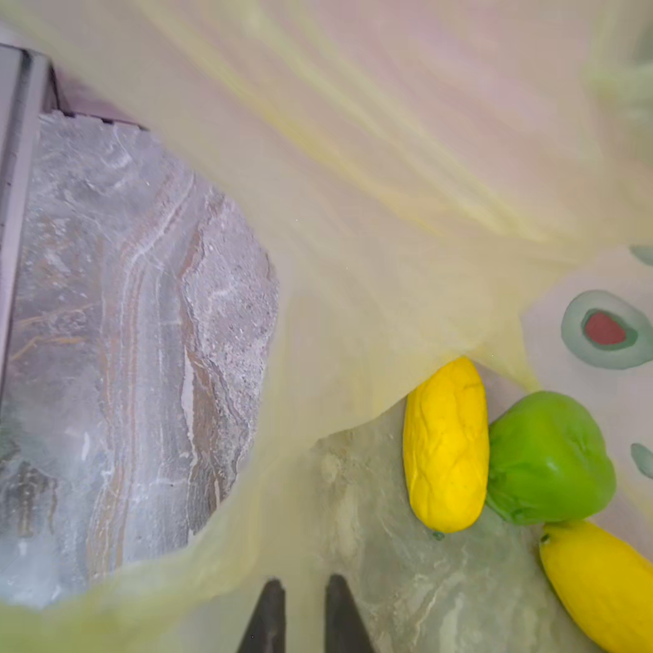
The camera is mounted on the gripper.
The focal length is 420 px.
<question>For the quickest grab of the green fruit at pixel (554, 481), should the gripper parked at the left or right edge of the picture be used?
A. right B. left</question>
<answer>A</answer>
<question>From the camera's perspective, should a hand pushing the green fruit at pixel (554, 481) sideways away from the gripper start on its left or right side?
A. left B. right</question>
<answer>A</answer>
